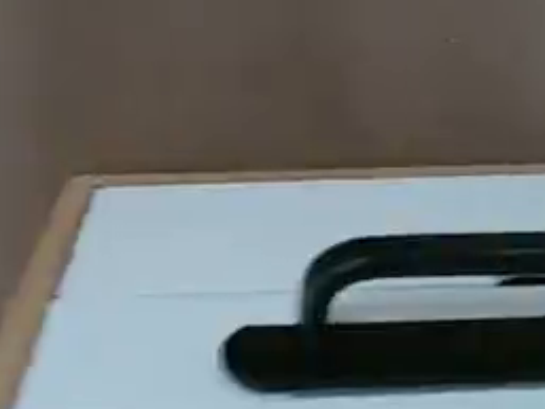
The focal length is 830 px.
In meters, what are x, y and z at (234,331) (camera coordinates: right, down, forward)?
(-0.010, 0.034, 0.219)

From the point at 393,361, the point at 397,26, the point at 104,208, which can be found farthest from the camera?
the point at 397,26

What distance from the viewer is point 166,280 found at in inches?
10.22

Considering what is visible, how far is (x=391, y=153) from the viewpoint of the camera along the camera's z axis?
14.31 inches

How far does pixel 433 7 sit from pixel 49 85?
161 millimetres

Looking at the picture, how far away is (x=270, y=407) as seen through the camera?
0.197 meters

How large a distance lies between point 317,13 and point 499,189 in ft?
0.333

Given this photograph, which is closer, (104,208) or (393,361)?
(393,361)

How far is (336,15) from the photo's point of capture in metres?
0.340

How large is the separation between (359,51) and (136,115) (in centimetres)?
9.7

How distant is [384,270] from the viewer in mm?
205

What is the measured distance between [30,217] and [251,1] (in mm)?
135

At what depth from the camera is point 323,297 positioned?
0.678ft

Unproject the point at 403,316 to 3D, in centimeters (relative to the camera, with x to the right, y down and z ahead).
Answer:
(3.5, 3.0, 22.1)

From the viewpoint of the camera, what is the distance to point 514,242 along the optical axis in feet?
0.677

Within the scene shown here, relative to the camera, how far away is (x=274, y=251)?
0.277m

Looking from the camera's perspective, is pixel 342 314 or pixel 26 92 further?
pixel 26 92

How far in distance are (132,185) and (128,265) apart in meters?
0.082

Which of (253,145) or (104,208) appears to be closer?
(104,208)

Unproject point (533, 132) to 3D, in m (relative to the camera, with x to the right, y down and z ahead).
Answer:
(0.113, -0.031, 0.363)

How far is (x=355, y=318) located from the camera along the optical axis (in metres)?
0.219

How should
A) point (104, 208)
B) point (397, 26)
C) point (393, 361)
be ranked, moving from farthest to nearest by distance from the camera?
point (397, 26), point (104, 208), point (393, 361)

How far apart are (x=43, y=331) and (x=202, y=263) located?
0.197 feet
